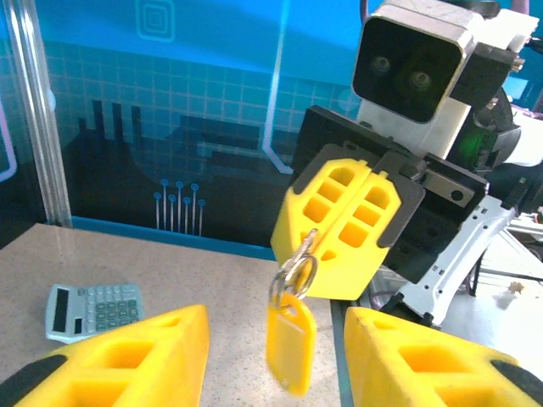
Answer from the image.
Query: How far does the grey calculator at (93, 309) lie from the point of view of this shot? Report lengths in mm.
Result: The grey calculator at (93, 309) sits about 555 mm away.
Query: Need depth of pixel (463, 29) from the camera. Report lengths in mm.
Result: Around 121 mm.
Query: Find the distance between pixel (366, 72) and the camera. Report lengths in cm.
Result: The camera is 15.0 cm from pixel (366, 72).
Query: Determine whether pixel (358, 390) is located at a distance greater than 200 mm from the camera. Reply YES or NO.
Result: NO
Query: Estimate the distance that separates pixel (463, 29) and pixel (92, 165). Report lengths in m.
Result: About 0.823 m.
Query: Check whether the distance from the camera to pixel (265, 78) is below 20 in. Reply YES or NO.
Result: NO
